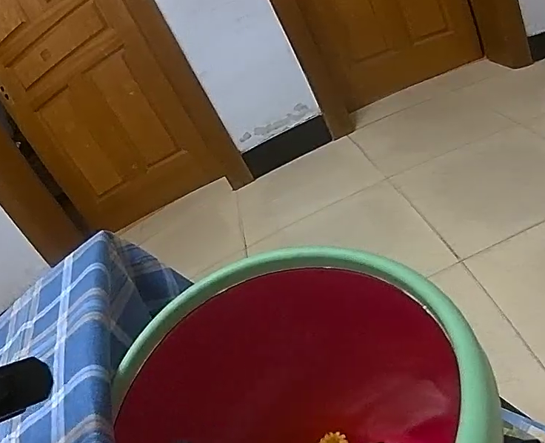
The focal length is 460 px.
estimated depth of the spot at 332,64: 74.5 in
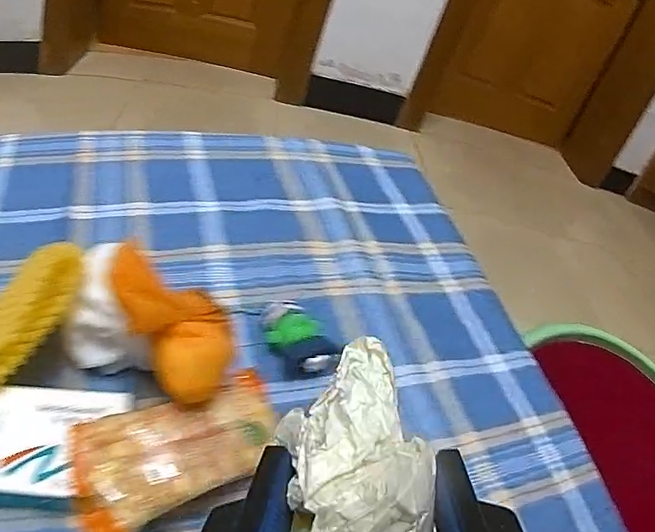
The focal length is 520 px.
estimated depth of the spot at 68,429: 7.3 in
